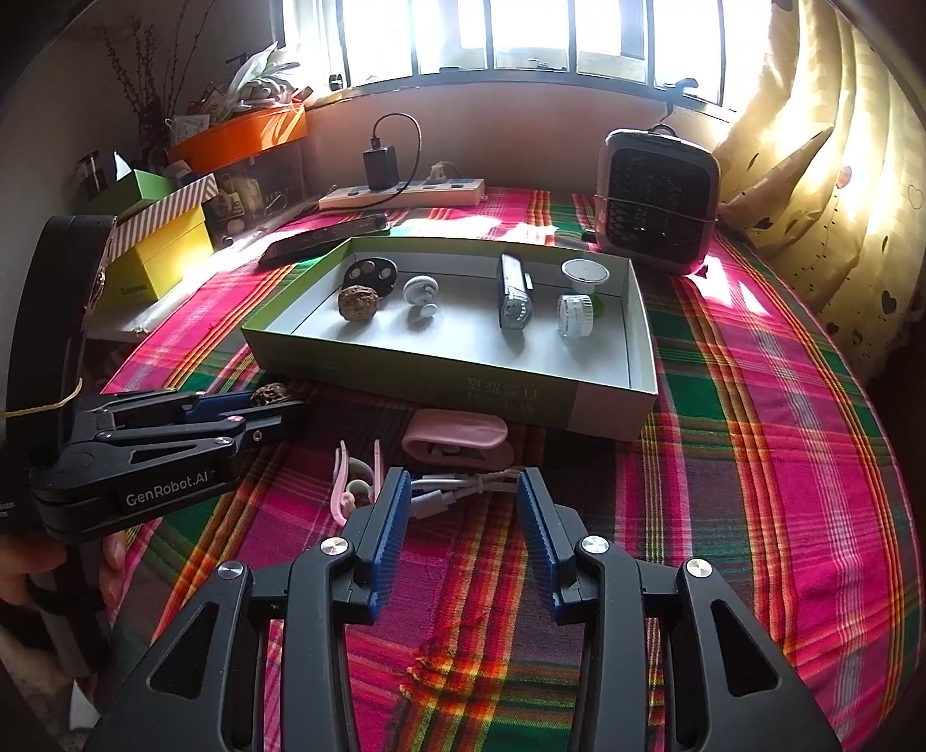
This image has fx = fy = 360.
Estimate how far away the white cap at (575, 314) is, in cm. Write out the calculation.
Actual size ≈ 2.8 cm
Opposite edges: (575, 294), (575, 338)
Size in the image = 338 − 294 = 44 px
Distance from the camera = focal length × actual size ÷ size in the image = 360 × 2.8 ÷ 44 = 22.9 cm
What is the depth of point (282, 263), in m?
0.35
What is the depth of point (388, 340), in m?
0.23
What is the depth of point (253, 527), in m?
0.14
